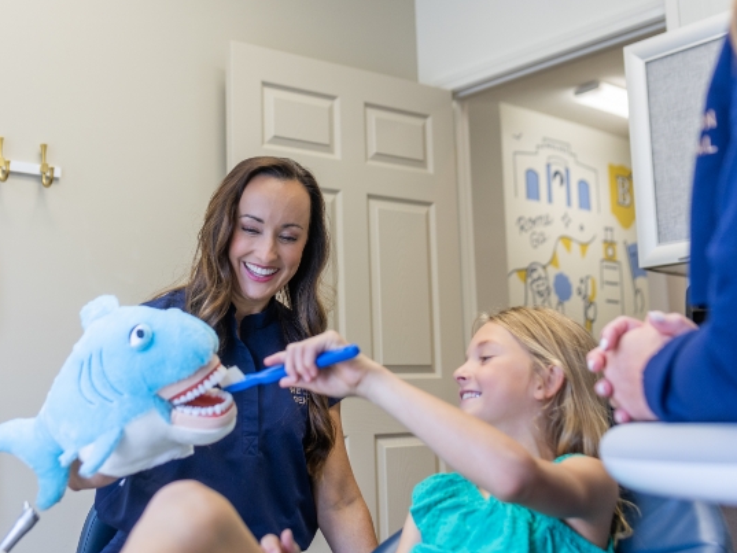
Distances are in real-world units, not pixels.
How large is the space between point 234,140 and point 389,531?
1300 mm

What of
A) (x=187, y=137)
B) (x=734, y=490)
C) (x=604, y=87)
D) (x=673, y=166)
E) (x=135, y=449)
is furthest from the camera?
(x=604, y=87)

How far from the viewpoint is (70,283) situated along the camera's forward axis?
7.71 feet

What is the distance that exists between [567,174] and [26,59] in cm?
281

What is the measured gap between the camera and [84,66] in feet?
8.06

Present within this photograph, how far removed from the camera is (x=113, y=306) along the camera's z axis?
108 cm

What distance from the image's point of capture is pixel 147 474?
57.2 inches

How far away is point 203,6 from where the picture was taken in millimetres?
2738

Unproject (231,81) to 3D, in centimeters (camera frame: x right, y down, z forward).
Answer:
(-41, -59, 262)

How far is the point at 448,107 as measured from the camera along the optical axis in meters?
3.15

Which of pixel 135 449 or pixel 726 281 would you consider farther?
pixel 135 449

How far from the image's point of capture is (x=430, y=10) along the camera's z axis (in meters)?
3.30

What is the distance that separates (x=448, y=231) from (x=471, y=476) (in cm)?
213

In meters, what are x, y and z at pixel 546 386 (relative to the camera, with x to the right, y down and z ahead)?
(0.27, 0.17, 1.32)

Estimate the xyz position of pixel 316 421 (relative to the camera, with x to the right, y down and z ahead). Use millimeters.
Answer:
(-96, 269, 1601)

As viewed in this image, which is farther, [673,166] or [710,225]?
[673,166]

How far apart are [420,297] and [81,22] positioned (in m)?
1.37

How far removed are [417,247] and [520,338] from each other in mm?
1641

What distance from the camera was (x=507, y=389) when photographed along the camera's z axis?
4.30 ft

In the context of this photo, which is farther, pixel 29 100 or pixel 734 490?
pixel 29 100

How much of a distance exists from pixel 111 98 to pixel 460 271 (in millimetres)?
1379

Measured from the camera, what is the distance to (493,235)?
3.72 meters

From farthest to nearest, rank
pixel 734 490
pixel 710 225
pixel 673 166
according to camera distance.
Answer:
pixel 673 166 > pixel 710 225 > pixel 734 490
